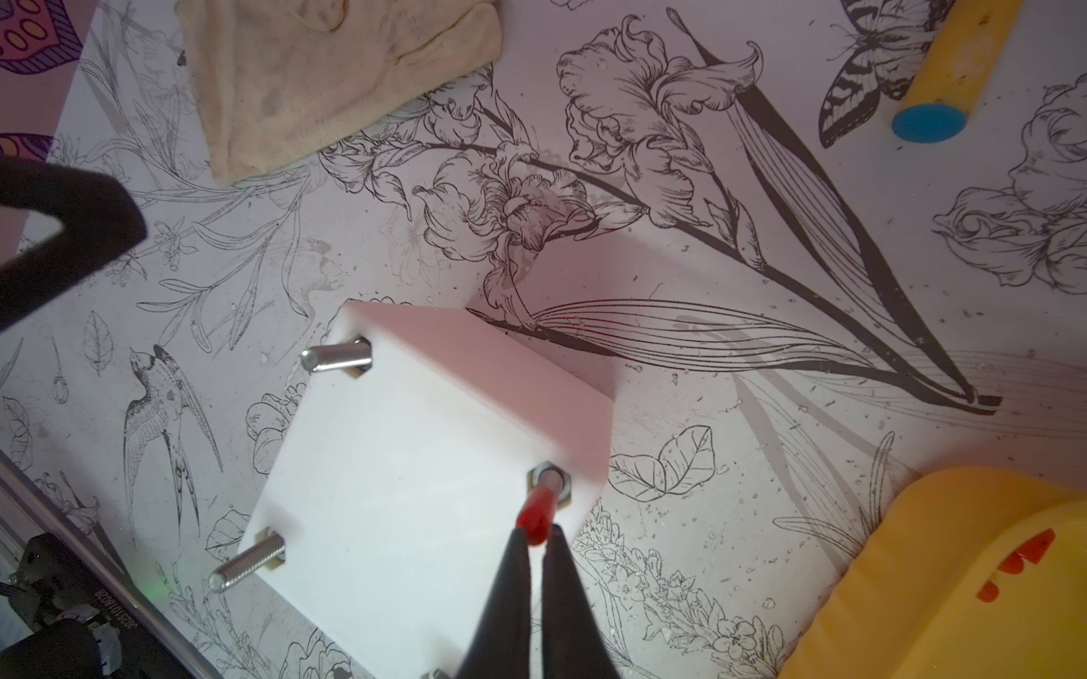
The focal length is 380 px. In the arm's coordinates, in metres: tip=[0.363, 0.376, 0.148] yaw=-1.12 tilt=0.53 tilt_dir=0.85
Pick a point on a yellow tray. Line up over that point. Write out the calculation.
Yellow tray: pixel (907, 618)
Where the gripper would land: (553, 509)
Gap right in the image ≈ 0.128 m
Gap up in the image ≈ -0.051 m
Image right, in the arm's axes = (cos(yaw), sin(yaw)) = (cos(-1.12), sin(-1.12)) = (0.436, -0.900)
Image up, in the arm's axes = (-sin(yaw), cos(yaw)) = (0.900, 0.436)
Move = gap right × image right + gap up × image up = 0.128 × (0.436, -0.900) + (-0.051) × (0.900, 0.436) = (0.010, -0.137) m
Goal = tip + move = (0.363, 0.376) + (0.010, -0.137) = (0.373, 0.239) m
Length of the move = √(0.010² + (-0.137)²) = 0.137 m
Lined up before the move (within 0.02 m)? 0.137 ≥ 0.02, so no
